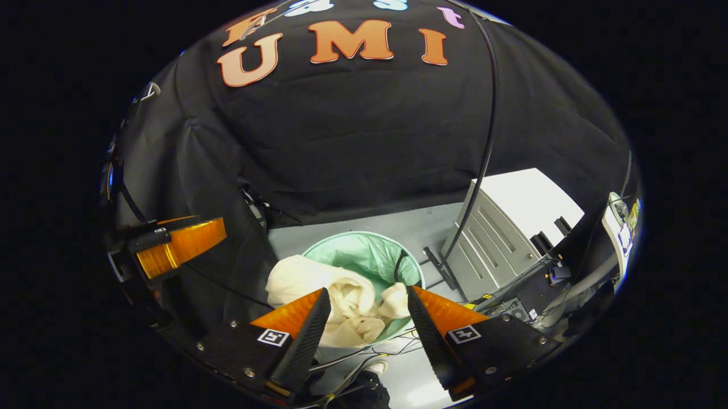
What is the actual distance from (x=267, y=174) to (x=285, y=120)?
1.167ft

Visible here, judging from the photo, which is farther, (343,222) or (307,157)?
(343,222)

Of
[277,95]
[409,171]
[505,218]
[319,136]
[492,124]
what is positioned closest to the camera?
[492,124]

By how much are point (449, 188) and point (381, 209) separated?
54.5 cm

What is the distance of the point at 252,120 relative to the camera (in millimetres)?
643

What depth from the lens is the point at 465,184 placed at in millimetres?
1239

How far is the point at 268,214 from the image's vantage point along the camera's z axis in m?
1.08

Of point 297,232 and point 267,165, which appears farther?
point 297,232

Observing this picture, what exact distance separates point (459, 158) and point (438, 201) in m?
0.40

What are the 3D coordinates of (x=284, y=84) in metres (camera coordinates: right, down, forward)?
(-0.360, -0.628, 0.572)

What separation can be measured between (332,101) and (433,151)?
0.65 metres

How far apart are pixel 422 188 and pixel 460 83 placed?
32.94 inches

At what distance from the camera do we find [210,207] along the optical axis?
723mm

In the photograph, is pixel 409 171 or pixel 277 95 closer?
pixel 277 95

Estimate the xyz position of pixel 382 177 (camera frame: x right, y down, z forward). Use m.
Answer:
(0.103, -0.211, 1.062)

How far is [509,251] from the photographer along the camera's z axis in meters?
0.47

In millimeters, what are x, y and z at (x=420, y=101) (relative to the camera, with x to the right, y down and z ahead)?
(285, -623, 754)

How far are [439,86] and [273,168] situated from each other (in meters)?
1.03

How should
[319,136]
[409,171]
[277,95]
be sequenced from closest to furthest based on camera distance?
[277,95]
[319,136]
[409,171]

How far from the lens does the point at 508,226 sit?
0.48 m

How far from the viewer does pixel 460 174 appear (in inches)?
45.54

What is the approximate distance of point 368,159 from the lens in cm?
95.4

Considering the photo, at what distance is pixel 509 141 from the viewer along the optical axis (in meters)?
0.92
